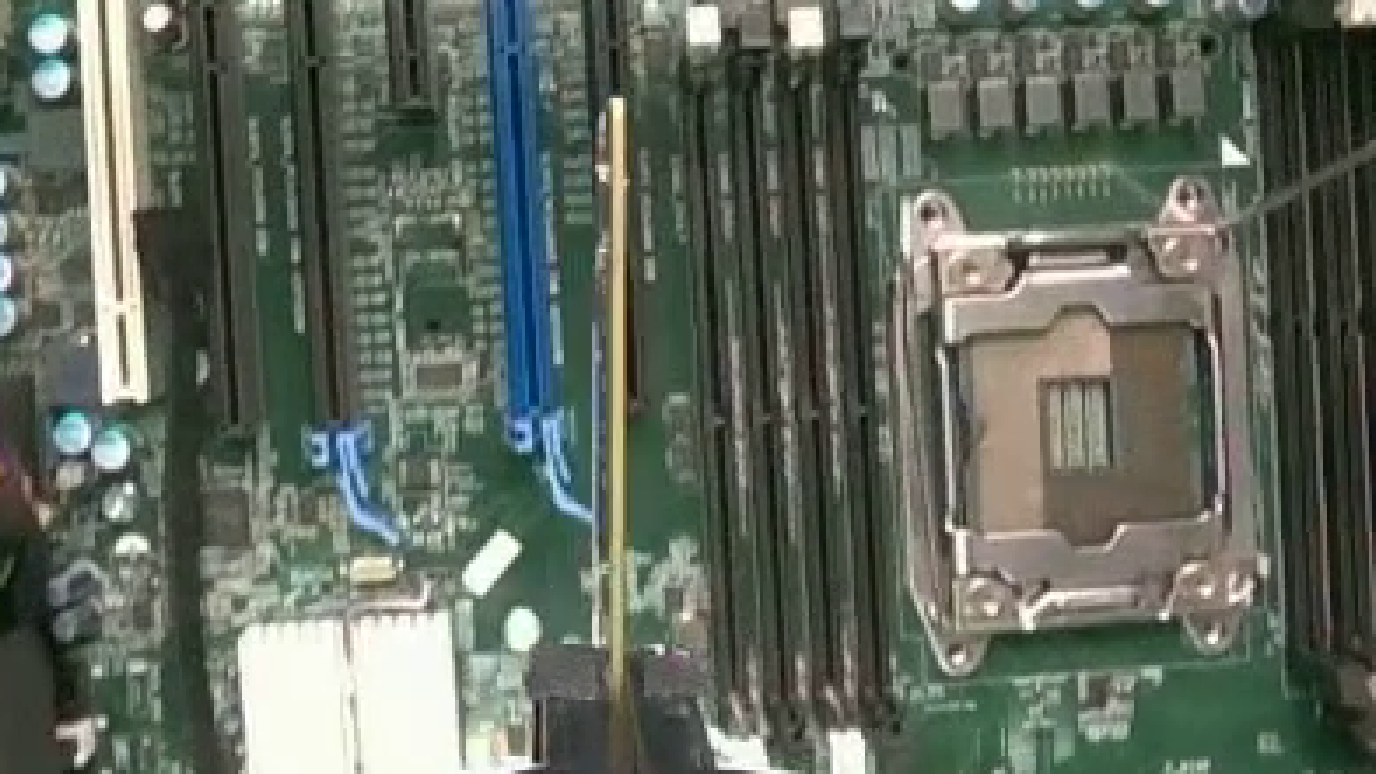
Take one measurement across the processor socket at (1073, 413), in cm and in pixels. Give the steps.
Actual span ≈ 8.4 cm
Opposite edges: (1060, 230), (1089, 624)
Span in the image = sqrt((1089 - 1060)^2 + (624 - 230)^2) = 395 px
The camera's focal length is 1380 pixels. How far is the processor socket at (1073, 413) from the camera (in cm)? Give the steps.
Distance from the camera = focal length * actual span / span in the image = 1380 * 8.4 / 395 = 29.3 cm
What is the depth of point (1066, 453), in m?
0.295
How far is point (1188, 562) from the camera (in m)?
0.292
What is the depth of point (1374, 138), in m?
0.295
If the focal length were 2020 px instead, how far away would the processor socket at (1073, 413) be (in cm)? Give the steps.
Distance from the camera = focal length * actual span / span in the image = 2020 * 8.4 / 395 = 43.0 cm
